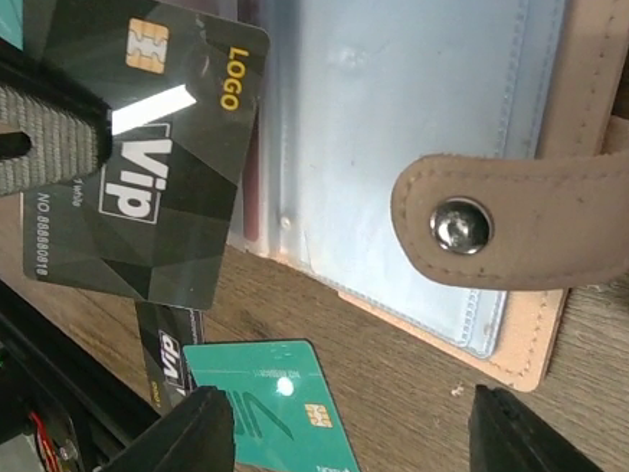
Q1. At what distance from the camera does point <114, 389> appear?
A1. Approximately 13.5 in.

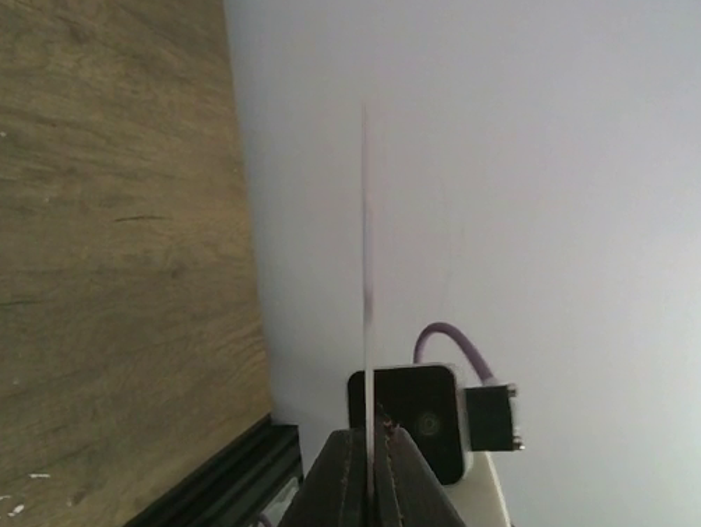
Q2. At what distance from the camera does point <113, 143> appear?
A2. Approximately 18.8 in.

